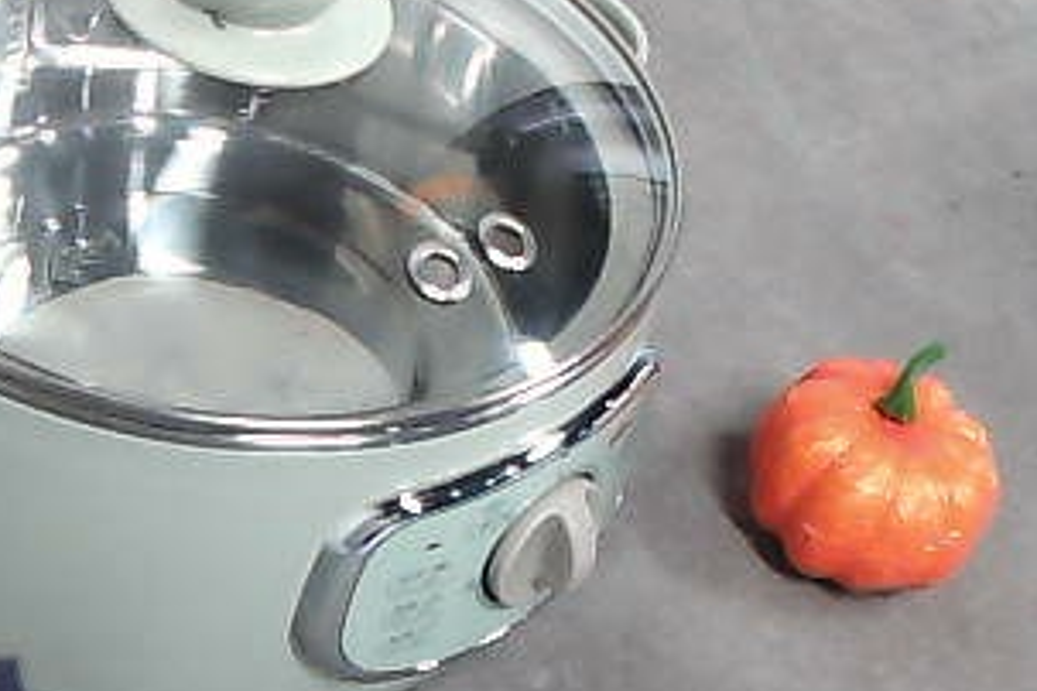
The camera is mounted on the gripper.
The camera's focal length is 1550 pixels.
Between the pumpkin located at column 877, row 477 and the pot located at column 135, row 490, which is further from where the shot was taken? The pumpkin lies farther out.
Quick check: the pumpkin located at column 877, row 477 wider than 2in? yes
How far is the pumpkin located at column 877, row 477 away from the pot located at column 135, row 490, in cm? My estimate is 25.4cm.
